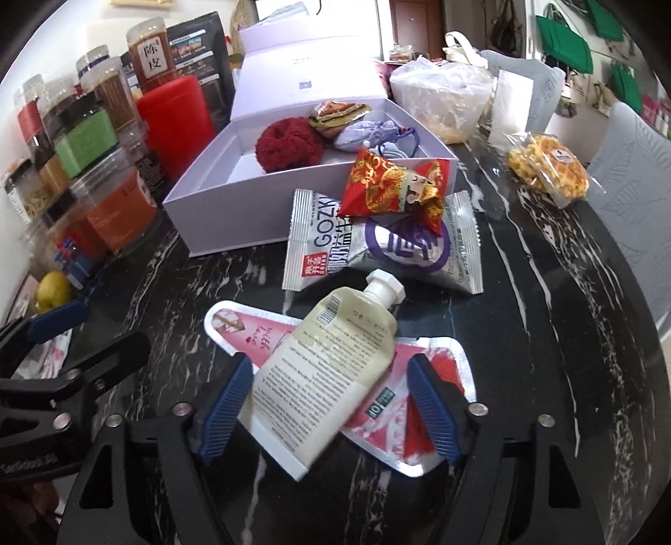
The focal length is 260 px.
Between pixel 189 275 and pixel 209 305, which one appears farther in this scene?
pixel 189 275

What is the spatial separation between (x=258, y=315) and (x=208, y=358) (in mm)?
43

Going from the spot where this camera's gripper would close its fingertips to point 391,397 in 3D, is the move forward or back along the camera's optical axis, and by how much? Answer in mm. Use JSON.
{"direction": "back", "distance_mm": 20}

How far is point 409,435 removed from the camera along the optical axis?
98mm

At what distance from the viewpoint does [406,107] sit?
0.895 feet

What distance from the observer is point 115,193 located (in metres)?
0.18

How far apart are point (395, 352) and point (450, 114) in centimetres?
30.0

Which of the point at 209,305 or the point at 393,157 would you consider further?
the point at 393,157

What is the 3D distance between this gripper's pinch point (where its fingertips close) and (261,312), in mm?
55

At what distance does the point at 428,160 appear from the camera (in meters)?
0.15

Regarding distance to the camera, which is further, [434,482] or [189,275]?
[189,275]

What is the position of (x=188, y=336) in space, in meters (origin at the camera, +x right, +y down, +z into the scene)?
(-0.096, 0.034, 0.155)

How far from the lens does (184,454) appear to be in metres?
0.05

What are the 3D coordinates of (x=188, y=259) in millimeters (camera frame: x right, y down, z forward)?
(-124, -24, 203)

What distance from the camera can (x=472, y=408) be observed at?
0.07 metres

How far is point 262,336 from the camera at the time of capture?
5.66 inches

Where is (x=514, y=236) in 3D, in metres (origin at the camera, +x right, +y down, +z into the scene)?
(0.156, -0.042, 0.175)

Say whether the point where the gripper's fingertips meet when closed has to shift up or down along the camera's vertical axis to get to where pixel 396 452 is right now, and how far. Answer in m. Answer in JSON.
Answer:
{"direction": "down", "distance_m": 0.038}

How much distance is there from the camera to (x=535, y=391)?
0.10m

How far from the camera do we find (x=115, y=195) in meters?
0.18

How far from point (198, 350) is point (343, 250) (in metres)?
0.11

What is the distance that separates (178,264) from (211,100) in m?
0.32

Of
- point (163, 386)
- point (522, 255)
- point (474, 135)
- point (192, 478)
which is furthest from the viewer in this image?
point (474, 135)

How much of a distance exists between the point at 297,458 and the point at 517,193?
0.999 feet

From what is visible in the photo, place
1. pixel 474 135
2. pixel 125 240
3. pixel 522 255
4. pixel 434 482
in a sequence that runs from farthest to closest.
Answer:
1. pixel 474 135
2. pixel 125 240
3. pixel 522 255
4. pixel 434 482

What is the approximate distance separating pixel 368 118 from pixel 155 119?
11.37 inches

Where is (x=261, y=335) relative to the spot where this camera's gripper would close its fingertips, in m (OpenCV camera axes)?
(-0.040, -0.008, 0.015)
